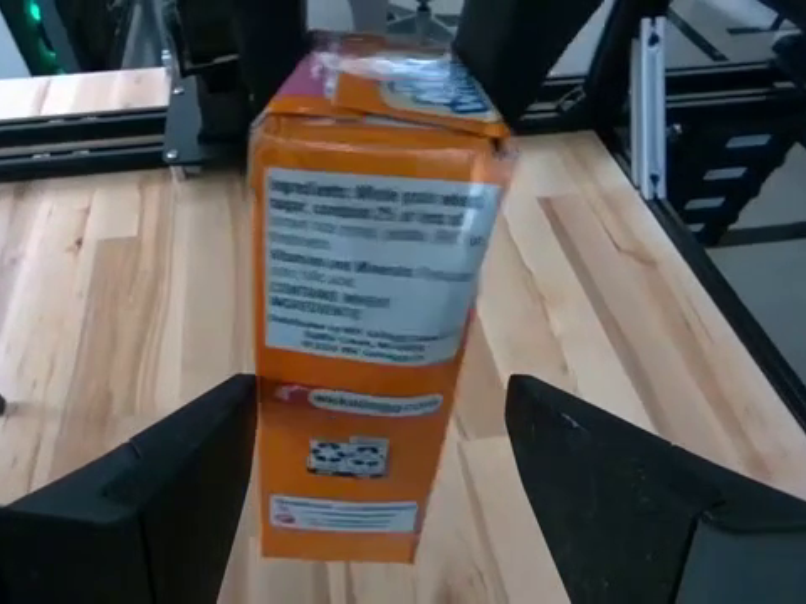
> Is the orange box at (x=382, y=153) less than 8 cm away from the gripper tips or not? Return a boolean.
True
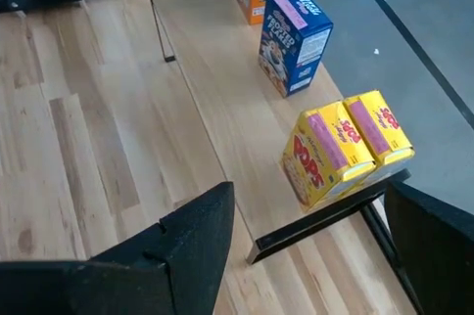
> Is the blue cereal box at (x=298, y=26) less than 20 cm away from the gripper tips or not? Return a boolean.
False
